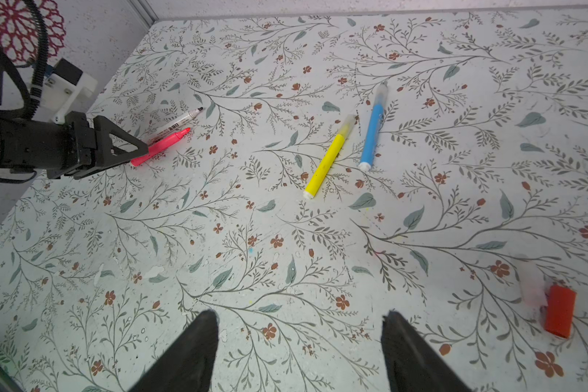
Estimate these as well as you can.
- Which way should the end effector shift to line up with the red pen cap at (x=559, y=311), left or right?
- Right, that's it.
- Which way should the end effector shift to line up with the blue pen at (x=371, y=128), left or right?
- Right, that's it.
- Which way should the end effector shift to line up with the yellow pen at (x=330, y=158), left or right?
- Right, that's it.
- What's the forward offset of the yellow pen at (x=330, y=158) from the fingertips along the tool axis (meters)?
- Around 0.257 meters to go.
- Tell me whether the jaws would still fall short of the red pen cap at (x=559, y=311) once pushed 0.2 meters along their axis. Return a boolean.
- false
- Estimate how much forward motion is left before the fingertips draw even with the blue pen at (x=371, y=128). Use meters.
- Still 0.277 meters.
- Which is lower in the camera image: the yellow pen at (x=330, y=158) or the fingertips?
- The fingertips are lower in the camera image.
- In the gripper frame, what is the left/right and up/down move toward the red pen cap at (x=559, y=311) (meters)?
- Go 0.229 meters right and 0.101 meters down.
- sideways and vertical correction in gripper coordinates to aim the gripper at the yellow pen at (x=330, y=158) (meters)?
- You'd move 0.045 meters right and 0.034 meters down.
